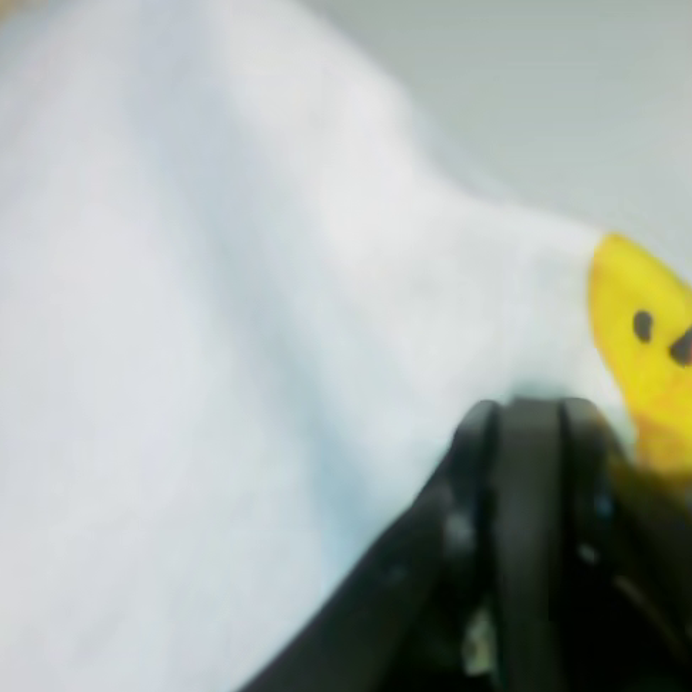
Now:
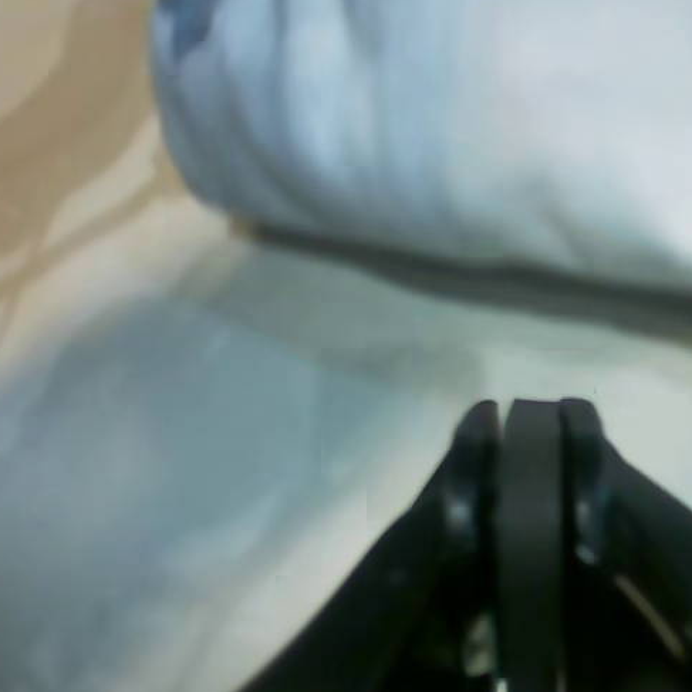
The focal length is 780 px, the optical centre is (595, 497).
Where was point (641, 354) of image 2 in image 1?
out of view
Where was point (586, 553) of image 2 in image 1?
on the gripper
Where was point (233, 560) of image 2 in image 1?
out of view
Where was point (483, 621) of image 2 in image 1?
on the gripper
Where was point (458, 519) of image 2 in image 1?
on the gripper
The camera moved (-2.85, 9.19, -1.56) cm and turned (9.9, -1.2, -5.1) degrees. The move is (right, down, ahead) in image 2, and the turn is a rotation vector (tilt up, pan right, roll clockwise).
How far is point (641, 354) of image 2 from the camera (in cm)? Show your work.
Same point in image 1: out of view, so can't triangulate
Depth ~ 16.0 cm
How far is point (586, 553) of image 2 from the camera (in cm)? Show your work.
Same point in image 1: it moves with the camera, so can't triangulate
Depth ~ 9.1 cm
